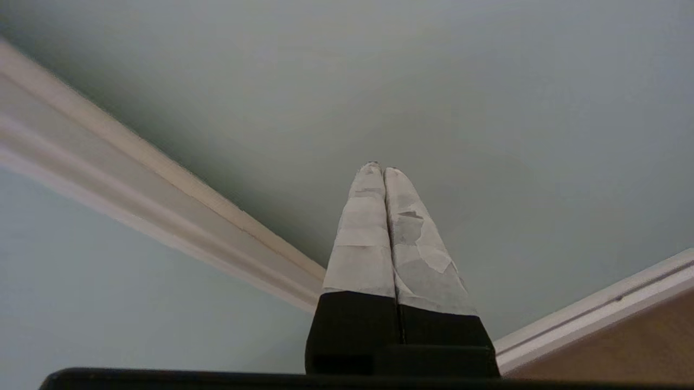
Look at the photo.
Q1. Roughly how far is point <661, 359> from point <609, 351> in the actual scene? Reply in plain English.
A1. Roughly 9.2 cm.

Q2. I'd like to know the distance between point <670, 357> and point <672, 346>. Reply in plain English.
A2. Roughly 2.7 cm in a straight line.

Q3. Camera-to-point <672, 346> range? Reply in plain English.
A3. Estimated at 67.6 cm.

